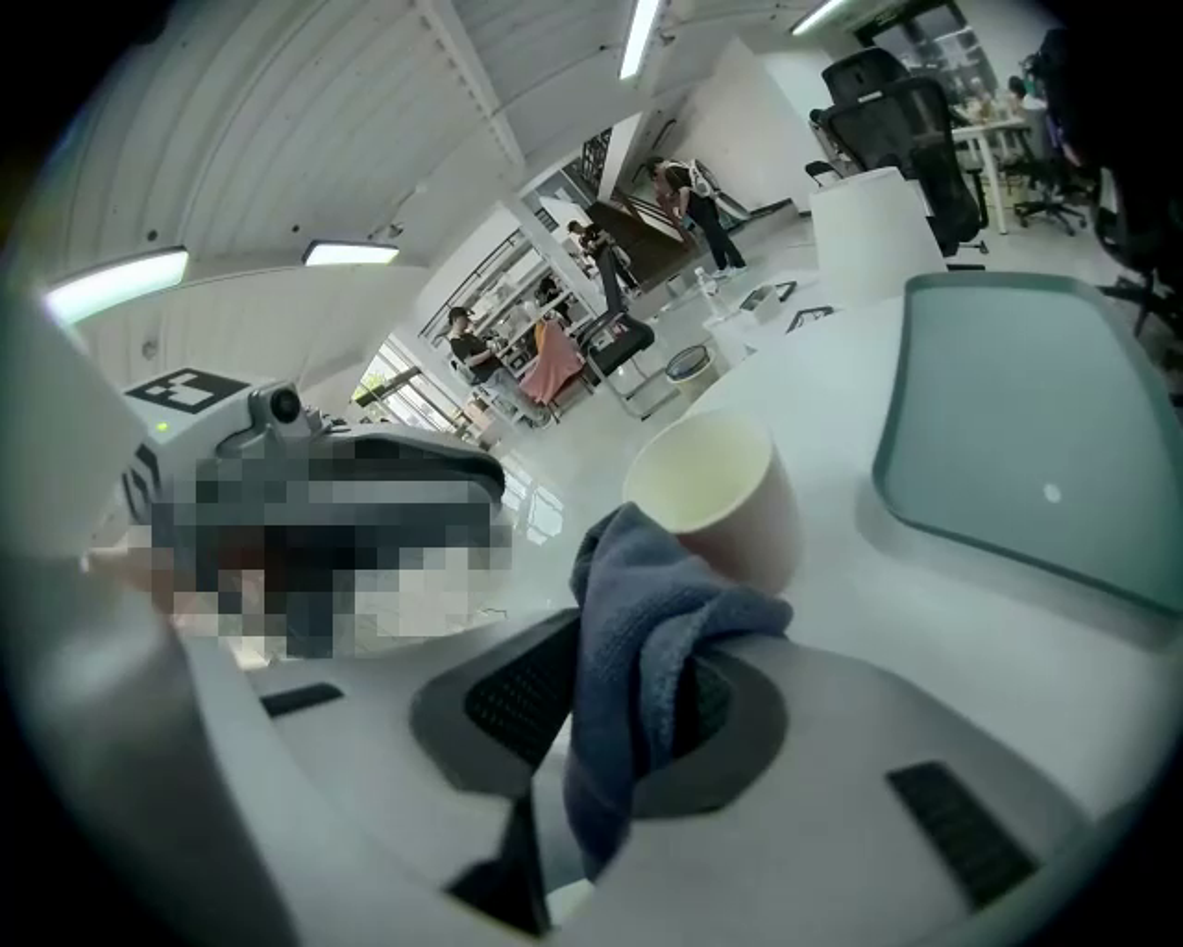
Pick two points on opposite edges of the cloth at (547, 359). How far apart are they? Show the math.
True size ≈ 69.2 cm
Edge pixels: (521, 386), (568, 339)
Size in pixels = √((568 − 521)² + (386 − 339)²) = 66 px
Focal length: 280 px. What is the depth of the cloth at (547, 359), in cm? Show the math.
Depth = focal length × true size ÷ size in pixels = 280 × 69.2 ÷ 66 = 293.6 cm
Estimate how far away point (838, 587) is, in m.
0.12
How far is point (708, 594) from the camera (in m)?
0.07
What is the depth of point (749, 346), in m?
0.79
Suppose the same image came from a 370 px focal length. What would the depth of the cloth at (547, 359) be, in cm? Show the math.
Depth = focal length × true size ÷ size in pixels = 370 × 69.2 ÷ 66 = 387.9 cm
